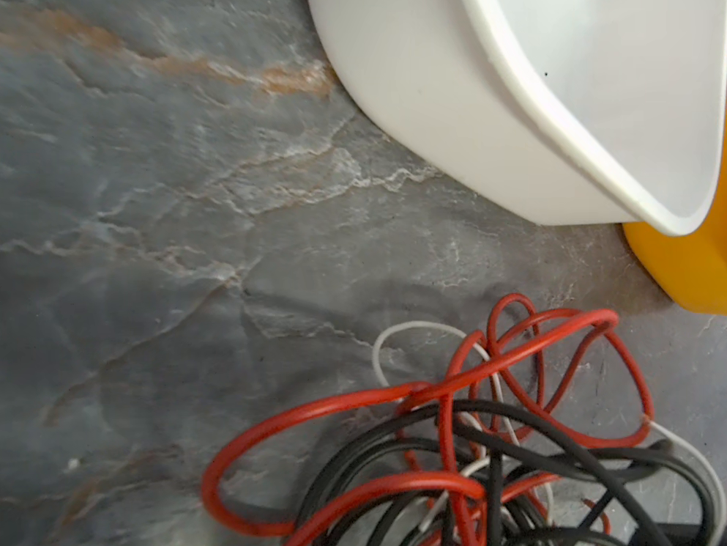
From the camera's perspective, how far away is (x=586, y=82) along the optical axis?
226mm

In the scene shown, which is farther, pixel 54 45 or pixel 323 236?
pixel 323 236

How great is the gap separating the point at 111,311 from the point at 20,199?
2.4 centimetres

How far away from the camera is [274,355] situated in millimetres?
137

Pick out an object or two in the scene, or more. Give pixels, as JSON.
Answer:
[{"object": "red cable", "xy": [458, 500]}]

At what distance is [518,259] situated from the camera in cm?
20.1

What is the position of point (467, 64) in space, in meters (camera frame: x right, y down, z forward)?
(0.023, -0.041, 0.107)

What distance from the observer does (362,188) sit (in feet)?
0.515

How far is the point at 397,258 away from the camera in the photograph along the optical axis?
0.533ft

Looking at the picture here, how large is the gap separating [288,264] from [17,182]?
55 mm

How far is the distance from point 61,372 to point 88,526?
3.0 cm

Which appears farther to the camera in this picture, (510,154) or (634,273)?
(634,273)

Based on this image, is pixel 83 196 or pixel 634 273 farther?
pixel 634 273

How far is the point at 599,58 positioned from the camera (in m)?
0.226

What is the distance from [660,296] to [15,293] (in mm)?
315

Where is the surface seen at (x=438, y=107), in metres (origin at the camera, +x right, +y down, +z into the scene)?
(0.020, -0.039, 0.128)

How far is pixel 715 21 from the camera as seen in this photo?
18.8cm

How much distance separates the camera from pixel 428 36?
0.110 meters
